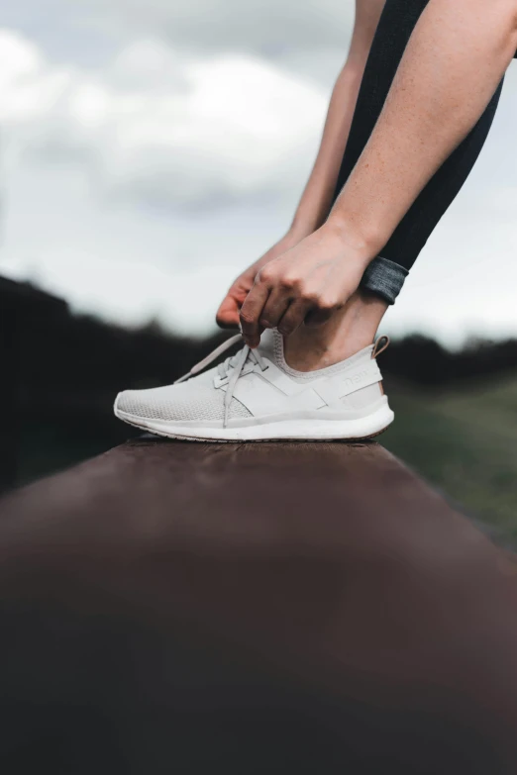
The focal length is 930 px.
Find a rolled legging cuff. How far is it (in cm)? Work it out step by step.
Pixel: (384, 278)
Endpoints: (367, 266), (400, 290)
Apparent span = √((400 − 367)² + (290 − 266)²) = 41 px
True span ≈ 4.0 cm
Depth = focal length × true span / apparent span = 930 × 4.0 / 41 = 90.7 cm
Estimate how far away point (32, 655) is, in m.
0.484
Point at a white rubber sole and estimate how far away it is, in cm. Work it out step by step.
Pixel: (271, 428)
Endpoints: (119, 418), (390, 424)
Apparent span = √((390 − 119)² + (424 − 418)²) = 271 px
True span ≈ 27.5 cm
Depth = focal length × true span / apparent span = 930 × 27.5 / 271 = 94.4 cm
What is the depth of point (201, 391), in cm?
96.5
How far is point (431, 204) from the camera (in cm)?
92.2
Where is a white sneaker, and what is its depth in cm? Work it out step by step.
Pixel: (265, 398)
Endpoints: (115, 406), (382, 392)
Apparent span = √((382 − 115)² + (406 − 392)²) = 267 px
True span ≈ 27.3 cm
Depth = focal length × true span / apparent span = 930 × 27.3 / 267 = 95.1 cm
